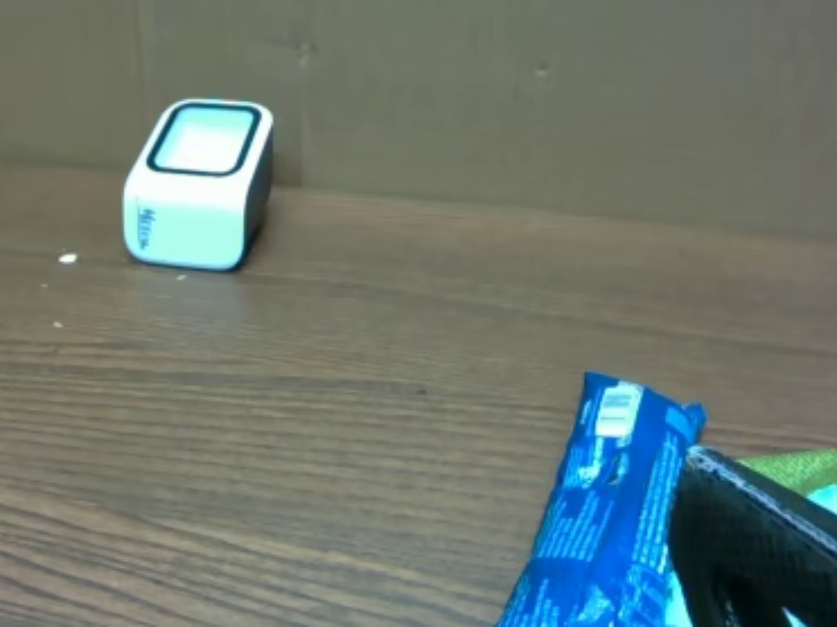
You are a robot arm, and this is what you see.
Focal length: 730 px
camera to the blue packet at column 596, row 571 distance pls
Roughly is fine. Don't use digits. Answer: twenty-six centimetres
How far should the fingers shift up or down, in the wrist frame, to be in line with the blue packet at column 596, row 571? Roughly is fine. Don't use digits. Answer: down fifteen centimetres
Please estimate the fingertips' distance from the white barcode scanner at column 199, row 179. Roughly is fine. Don't use digits. Answer: forty-two centimetres
Tell me the sideways offset of the blue packet at column 596, row 571 relative to the end effector. Roughly is fine. Don't use digits. Answer: right ten centimetres
